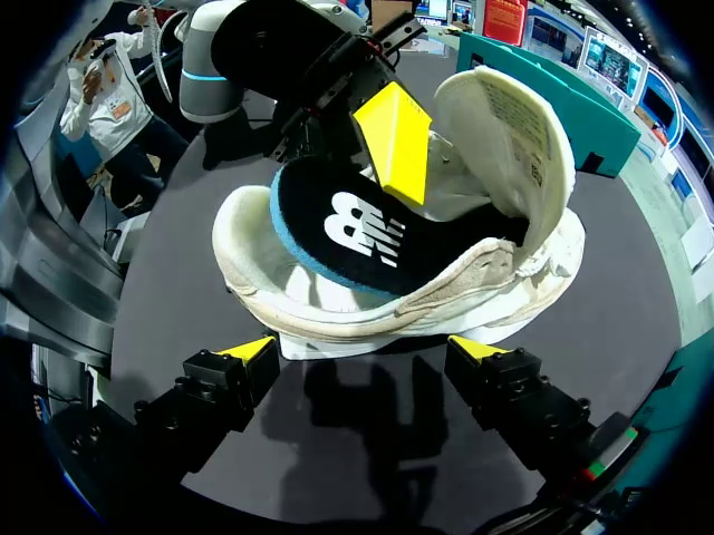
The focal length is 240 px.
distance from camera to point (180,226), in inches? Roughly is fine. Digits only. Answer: 10
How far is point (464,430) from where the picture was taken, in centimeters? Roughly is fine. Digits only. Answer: 13
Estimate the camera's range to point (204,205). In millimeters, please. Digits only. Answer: 259
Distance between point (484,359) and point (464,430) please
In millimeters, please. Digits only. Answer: 111
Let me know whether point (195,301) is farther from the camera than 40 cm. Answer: No
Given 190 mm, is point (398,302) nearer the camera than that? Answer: Yes
